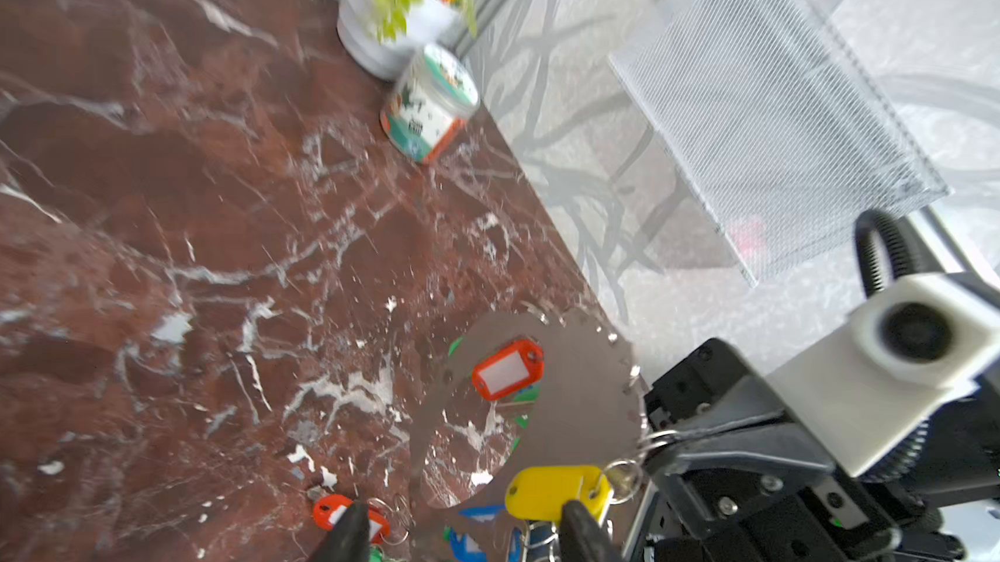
* **the keys located at (x=560, y=489) horizontal offset from tool tip:** Right: 4.0cm.
